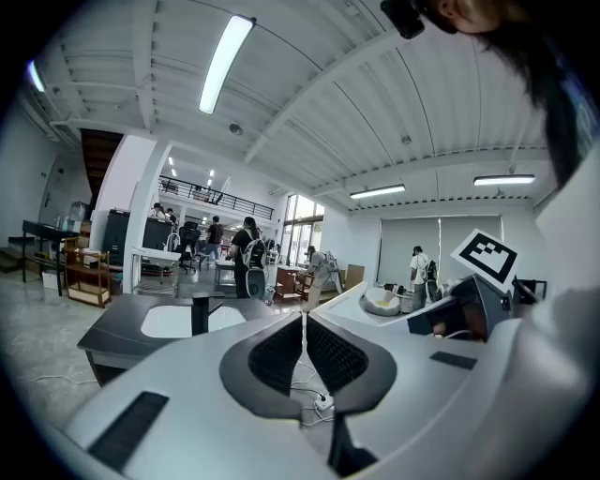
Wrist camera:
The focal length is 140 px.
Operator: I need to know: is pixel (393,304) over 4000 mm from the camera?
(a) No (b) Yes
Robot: (a) No
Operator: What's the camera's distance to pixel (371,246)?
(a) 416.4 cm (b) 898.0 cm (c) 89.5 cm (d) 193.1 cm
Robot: (a) 416.4 cm
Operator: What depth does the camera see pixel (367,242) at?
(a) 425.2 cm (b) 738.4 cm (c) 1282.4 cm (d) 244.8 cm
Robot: (a) 425.2 cm
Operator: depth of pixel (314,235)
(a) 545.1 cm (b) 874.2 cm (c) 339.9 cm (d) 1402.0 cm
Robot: (a) 545.1 cm
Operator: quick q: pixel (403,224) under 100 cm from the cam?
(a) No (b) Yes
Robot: (a) No
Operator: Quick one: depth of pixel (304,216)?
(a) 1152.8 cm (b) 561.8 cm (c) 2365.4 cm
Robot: (b) 561.8 cm
